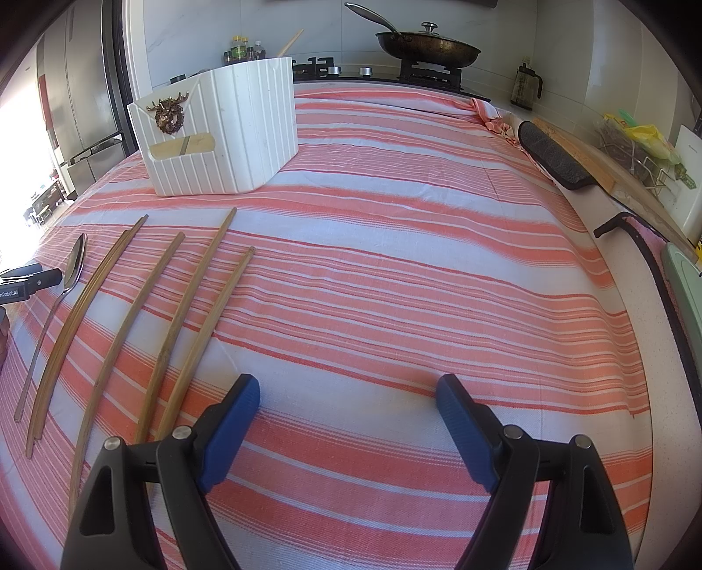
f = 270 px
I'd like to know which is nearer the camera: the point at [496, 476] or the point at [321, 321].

That's the point at [496, 476].

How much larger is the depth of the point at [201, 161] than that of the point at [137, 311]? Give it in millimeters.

Around 60 mm, I think.

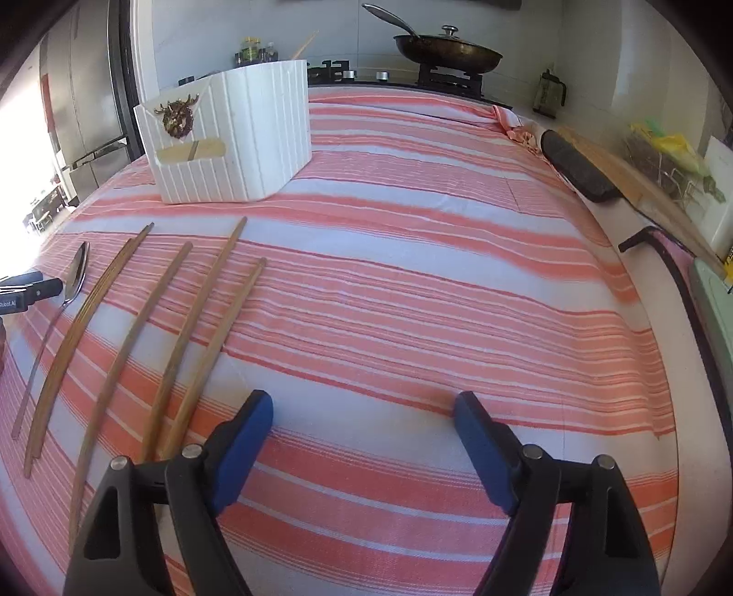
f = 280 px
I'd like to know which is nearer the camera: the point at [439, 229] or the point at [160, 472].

That's the point at [160, 472].

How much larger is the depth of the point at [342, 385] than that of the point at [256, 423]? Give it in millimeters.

Around 30 mm, I think.

